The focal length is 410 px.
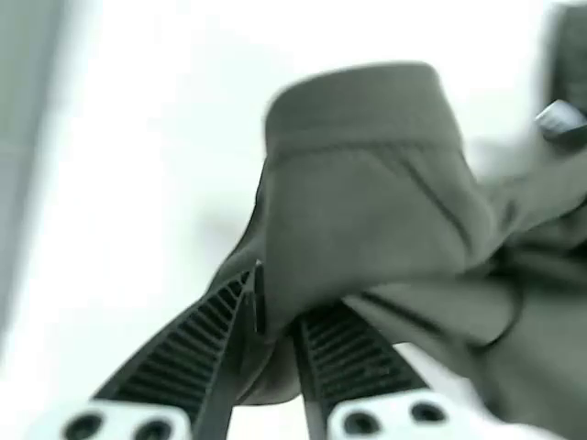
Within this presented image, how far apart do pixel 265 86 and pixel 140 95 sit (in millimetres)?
90

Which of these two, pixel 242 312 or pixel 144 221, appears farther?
pixel 144 221

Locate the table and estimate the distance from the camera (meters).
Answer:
[137,183], 0.280 meters

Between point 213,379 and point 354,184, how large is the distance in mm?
66

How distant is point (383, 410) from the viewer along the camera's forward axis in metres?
0.073

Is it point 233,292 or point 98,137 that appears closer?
point 233,292

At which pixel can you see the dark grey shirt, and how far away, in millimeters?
[367,201], 121 millimeters

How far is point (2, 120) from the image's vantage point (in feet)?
1.055

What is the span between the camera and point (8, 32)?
0.325m

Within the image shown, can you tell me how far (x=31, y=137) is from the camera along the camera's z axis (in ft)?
1.023

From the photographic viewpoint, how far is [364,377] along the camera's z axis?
0.284 ft

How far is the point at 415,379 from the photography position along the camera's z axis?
0.279 feet

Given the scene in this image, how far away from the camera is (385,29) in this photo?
0.768 ft

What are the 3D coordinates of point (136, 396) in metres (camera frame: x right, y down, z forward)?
(-0.030, 0.034, 0.080)

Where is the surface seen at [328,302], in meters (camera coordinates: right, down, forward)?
(0.010, 0.023, 0.115)

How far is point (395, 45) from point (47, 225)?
266 mm

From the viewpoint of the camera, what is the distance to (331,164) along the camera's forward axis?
0.122 meters

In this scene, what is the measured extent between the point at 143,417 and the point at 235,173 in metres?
0.196

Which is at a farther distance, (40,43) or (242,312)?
(40,43)
